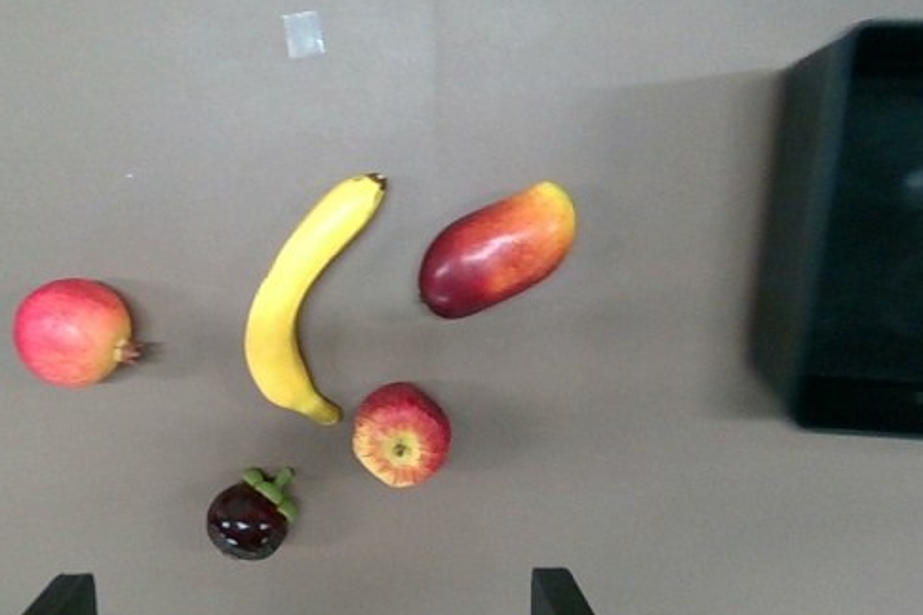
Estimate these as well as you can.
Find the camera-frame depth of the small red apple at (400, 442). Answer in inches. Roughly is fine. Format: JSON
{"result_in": 20}
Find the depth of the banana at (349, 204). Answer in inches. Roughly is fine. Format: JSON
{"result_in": 20}
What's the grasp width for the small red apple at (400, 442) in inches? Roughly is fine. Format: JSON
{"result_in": 3}
